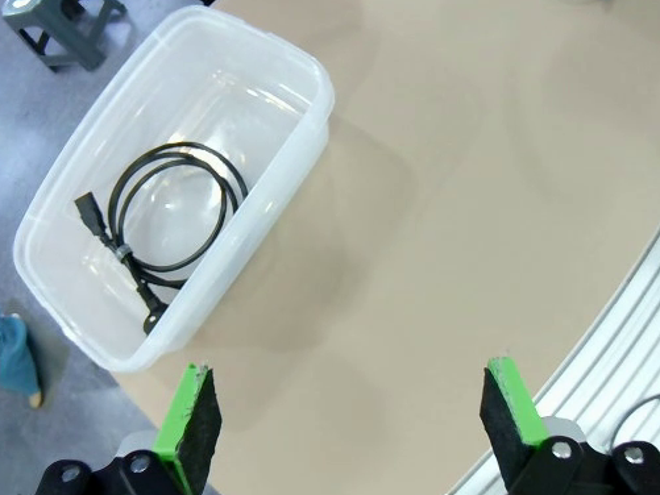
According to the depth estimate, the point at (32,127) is 173.9 centimeters from the camera.
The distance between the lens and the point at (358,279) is 47.4 centimeters.
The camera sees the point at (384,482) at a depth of 43.3 centimeters.
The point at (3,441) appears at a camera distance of 150.1 centimeters.
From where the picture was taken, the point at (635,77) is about 45.8 centimeters away.
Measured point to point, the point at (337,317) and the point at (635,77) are 44.5 centimeters apart.
